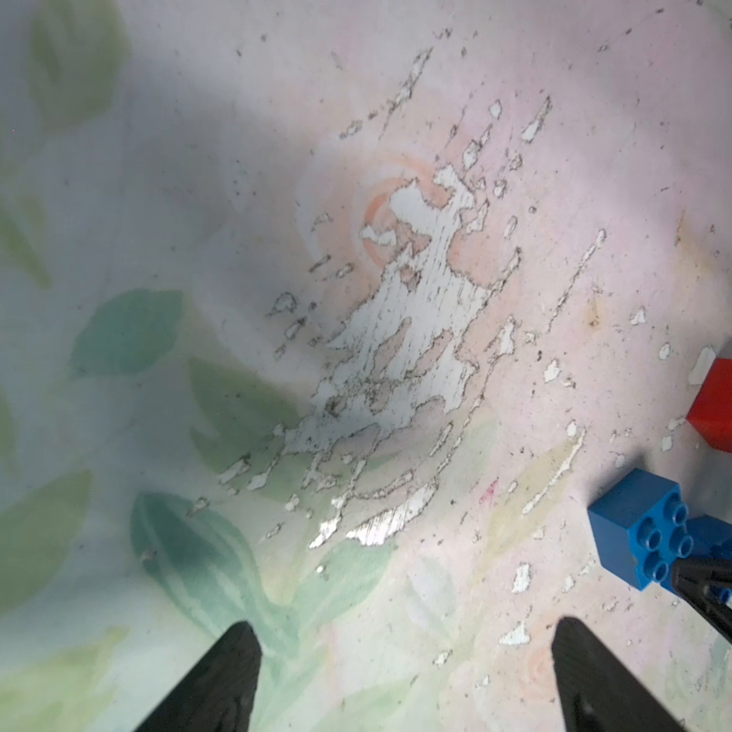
[request] distance gripper fingertips→the blue brick @ 639,514? (in cm) Tell me briefly.
[reply] 11.1 cm.
